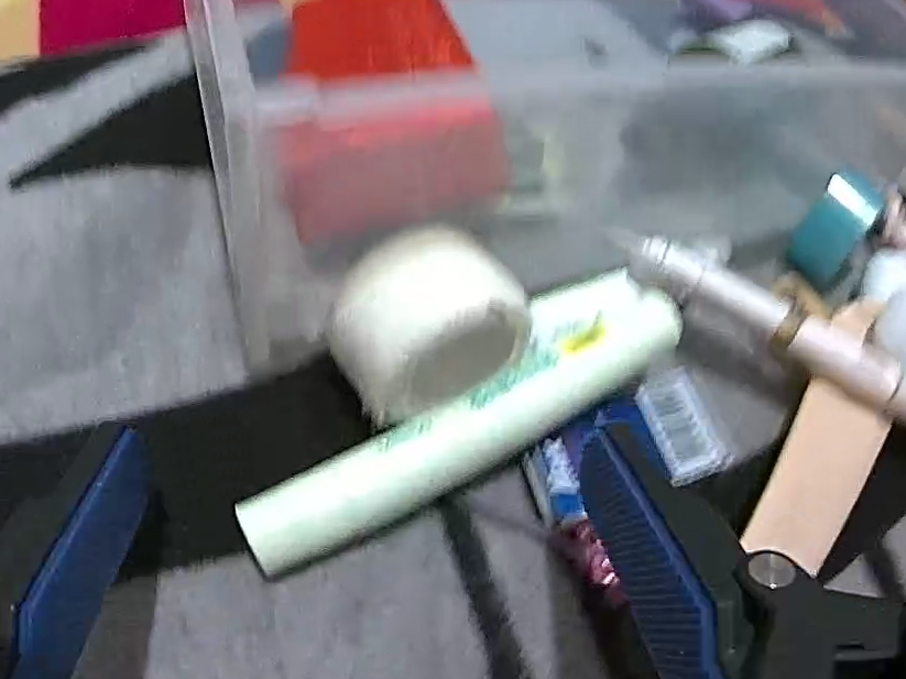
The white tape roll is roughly 1.5 inches across.
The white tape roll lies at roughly 5.0 inches from the camera.
